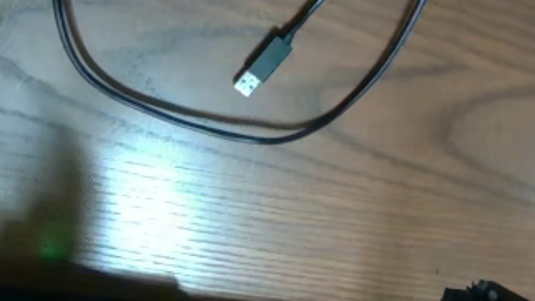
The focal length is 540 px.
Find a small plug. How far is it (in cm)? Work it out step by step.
Pixel: (269, 55)
Edge pixels: (238, 89), (284, 39)
Apparent size = √((284 − 238)² + (89 − 39)²) = 68 px
True size ≈ 4.0 cm
Depth = focal length × true size / apparent size = 540 × 4.0 / 68 = 31.8 cm
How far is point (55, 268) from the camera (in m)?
0.365
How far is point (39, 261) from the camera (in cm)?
36.2
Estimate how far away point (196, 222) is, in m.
0.363
